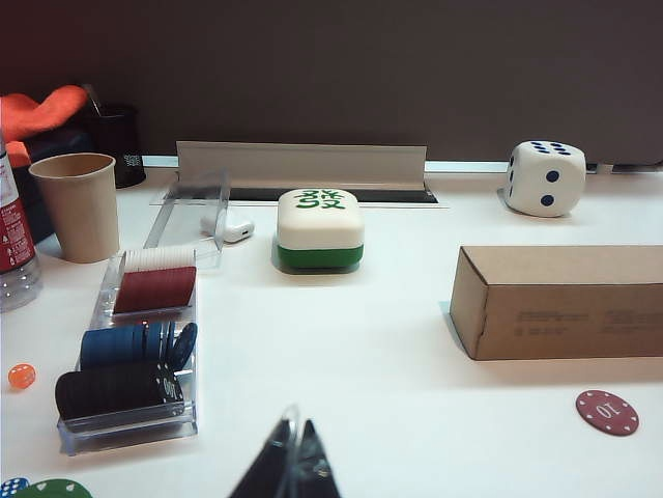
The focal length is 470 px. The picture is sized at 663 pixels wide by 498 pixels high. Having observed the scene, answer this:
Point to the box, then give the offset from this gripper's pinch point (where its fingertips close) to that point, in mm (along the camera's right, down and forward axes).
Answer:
[558, 301], offset (169, -1, 250)

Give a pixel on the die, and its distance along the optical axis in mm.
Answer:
[546, 176], 596 mm

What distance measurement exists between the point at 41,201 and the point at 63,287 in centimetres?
11.0

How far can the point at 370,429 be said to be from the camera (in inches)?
11.85

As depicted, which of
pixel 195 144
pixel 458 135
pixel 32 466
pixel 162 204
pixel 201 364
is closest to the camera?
pixel 32 466

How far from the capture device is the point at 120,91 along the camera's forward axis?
0.673m

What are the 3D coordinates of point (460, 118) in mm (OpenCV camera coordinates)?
(184, -202, 723)

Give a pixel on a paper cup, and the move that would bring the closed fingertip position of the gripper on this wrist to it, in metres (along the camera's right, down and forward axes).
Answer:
(78, 203), offset (-0.235, -0.081, 0.346)

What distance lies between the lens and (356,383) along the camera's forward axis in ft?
1.106

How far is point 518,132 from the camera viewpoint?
740 millimetres

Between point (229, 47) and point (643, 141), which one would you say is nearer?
point (229, 47)

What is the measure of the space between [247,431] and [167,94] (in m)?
0.544

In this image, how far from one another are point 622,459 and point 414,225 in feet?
1.132

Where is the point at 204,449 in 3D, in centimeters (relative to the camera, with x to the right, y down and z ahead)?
(-8.2, 12.0, 28.4)

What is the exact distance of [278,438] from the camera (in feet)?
0.959

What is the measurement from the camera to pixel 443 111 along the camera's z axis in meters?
0.716

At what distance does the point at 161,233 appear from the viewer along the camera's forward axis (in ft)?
1.763

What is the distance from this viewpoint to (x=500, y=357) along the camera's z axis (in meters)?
0.364

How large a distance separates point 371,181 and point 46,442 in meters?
0.541

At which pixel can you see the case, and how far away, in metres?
(234,230), 0.518 metres

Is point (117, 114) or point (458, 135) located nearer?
point (117, 114)

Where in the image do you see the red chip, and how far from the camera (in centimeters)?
(606, 412), 31.9 centimeters
